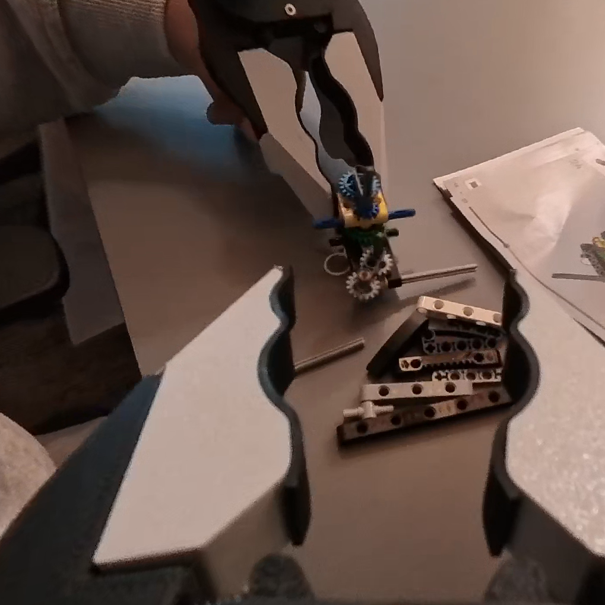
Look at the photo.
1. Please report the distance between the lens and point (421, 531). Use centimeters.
19.4 centimeters from the camera.
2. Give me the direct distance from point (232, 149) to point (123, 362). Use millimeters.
Best guess: 823 millimeters.
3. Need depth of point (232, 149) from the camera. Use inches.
The camera is 13.9 inches from point (232, 149).
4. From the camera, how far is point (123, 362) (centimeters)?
Its depth is about 108.2 centimeters.
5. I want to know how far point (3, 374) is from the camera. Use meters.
The depth is 1.114 meters.
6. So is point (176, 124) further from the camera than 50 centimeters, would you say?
No
